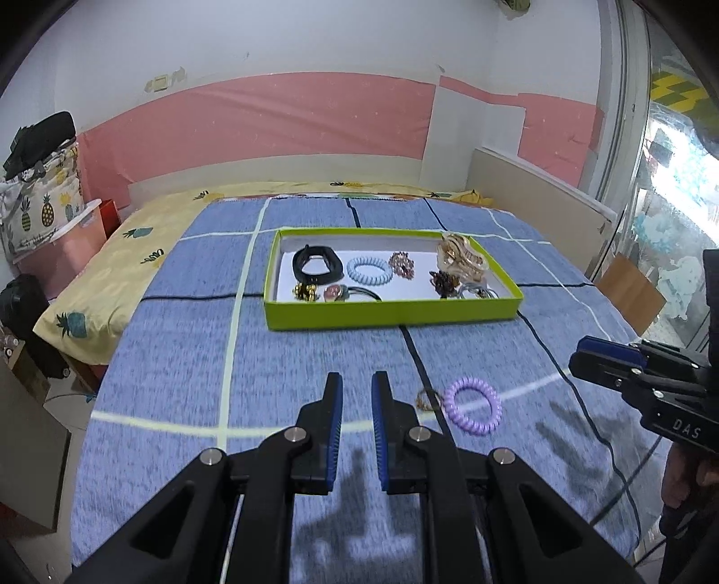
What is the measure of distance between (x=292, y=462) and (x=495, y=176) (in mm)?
1504

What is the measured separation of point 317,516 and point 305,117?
147.4 cm

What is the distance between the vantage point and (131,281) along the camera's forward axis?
665 millimetres

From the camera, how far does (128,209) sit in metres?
1.16

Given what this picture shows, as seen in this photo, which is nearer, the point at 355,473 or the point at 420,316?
the point at 355,473

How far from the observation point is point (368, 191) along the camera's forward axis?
4.402 feet

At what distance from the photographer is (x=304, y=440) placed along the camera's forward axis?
0.07 meters

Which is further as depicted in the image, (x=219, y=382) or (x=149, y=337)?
(x=149, y=337)

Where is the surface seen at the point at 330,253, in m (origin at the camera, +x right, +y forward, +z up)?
(-0.029, 0.321, 0.065)

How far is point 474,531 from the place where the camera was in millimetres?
40

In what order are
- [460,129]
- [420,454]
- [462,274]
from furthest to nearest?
[460,129] > [462,274] > [420,454]

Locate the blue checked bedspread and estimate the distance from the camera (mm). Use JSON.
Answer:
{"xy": [180, 360], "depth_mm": 206}

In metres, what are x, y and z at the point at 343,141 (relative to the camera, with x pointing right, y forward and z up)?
(-0.061, 1.230, 0.860)

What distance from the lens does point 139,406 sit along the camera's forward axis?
0.536 ft

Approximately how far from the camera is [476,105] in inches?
43.95

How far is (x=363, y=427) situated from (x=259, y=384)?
3.41 inches

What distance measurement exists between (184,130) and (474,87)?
1.58m

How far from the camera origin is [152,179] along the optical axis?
1.12 m
